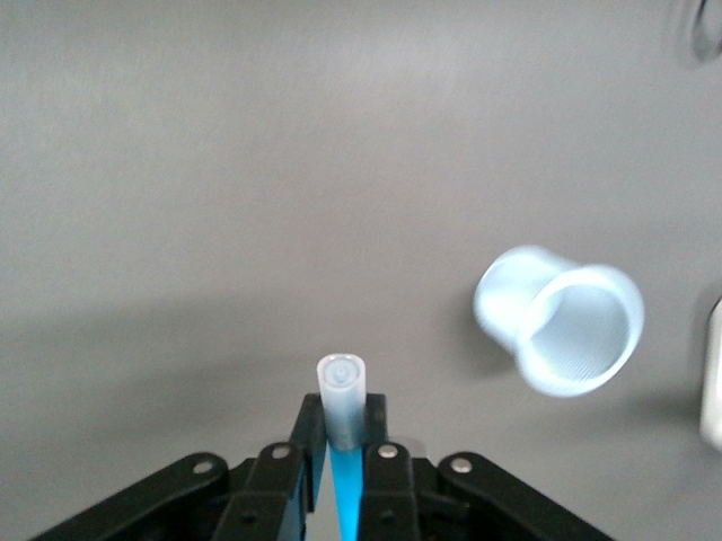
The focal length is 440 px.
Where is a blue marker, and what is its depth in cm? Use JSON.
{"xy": [342, 371], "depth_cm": 14.3}
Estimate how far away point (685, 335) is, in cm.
43.2
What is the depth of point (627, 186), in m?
0.388
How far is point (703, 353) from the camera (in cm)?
44.0
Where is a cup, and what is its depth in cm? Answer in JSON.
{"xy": [568, 318], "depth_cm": 38.1}
